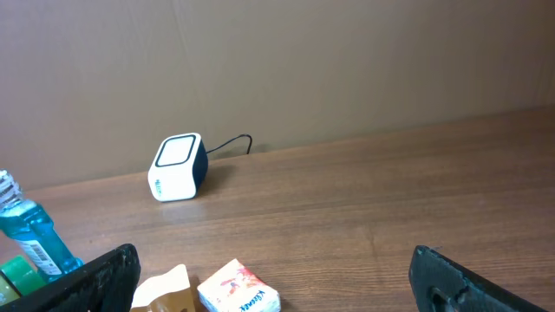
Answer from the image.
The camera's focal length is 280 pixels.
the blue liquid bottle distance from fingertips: 13.7 inches.
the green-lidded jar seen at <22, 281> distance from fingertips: 15.4 inches.
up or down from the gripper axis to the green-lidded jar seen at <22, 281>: Down.
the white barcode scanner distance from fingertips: 17.5 inches.
